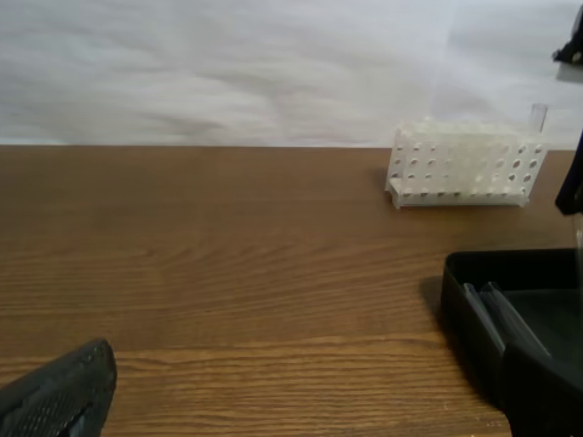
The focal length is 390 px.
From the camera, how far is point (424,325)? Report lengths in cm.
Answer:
It's 32.1cm away.
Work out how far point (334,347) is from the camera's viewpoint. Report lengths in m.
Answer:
Looks like 0.299m.
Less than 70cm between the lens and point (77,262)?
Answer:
Yes
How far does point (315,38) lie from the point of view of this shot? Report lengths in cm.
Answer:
Around 54.3cm.
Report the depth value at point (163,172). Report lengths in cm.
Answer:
It's 53.3cm away.
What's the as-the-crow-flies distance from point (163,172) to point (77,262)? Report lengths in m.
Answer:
Best guess: 0.193m.
